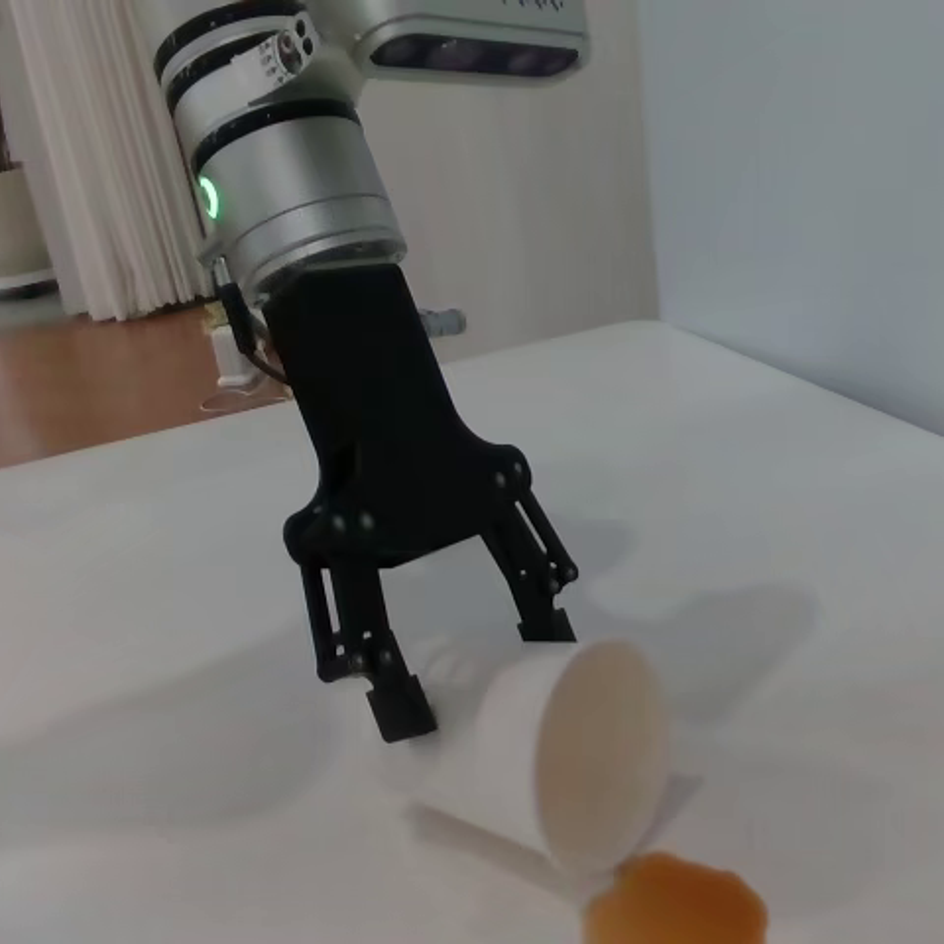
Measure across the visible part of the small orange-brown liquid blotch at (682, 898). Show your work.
Actual size ≈ 4.7 cm
Edge pixels: (600, 898), (760, 898)
Size in the image = 760 − 600 = 160 px
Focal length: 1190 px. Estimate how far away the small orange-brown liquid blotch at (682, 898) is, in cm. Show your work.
Depth = focal length × actual size / size in the image = 1190 × 4.7 / 160 = 35.0 cm
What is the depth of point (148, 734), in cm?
47.0
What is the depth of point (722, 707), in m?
0.451
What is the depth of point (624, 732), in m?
0.387
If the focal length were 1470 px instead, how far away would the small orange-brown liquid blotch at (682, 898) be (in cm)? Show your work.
Depth = focal length × actual size / size in the image = 1470 × 4.7 / 160 = 43.2 cm
